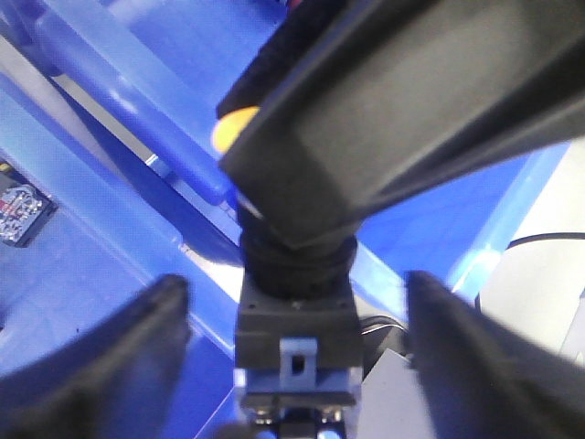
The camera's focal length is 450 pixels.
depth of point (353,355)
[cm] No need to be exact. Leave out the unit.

11

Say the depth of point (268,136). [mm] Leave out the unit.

90

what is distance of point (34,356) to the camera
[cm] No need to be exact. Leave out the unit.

29

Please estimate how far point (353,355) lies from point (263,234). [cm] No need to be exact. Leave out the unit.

4

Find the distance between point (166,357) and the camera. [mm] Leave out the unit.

98

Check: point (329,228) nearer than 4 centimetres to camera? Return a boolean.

false

